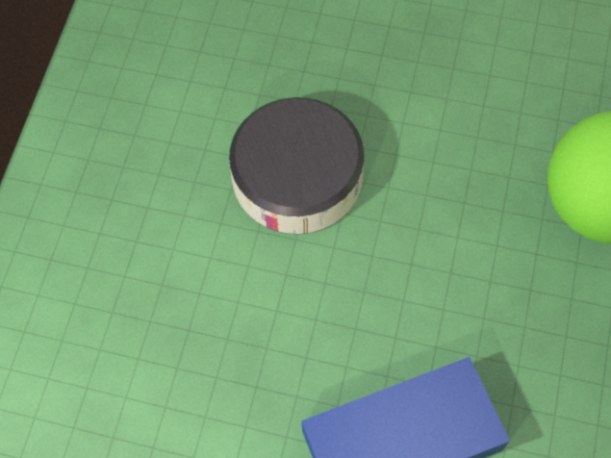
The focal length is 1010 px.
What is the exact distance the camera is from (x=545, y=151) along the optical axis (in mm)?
670

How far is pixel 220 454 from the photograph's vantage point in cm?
59.0

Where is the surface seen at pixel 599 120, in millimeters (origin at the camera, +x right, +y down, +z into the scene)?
(173, -64, 603)

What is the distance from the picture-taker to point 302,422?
1.873ft

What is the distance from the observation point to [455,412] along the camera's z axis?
57.3 centimetres

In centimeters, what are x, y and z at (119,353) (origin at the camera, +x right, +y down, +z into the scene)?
(-11.4, 7.6, 61.6)

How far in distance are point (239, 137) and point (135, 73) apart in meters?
0.111

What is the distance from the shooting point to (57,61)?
2.316 feet

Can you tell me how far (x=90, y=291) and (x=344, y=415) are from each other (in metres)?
0.181

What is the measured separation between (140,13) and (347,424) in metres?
0.336

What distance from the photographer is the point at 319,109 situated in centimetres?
64.6

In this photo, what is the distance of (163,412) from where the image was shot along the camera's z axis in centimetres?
60.1

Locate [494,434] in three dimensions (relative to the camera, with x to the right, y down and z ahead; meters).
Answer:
(0.105, 0.114, 0.567)

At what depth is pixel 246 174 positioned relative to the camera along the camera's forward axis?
2.057 feet

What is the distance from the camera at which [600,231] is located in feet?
1.973
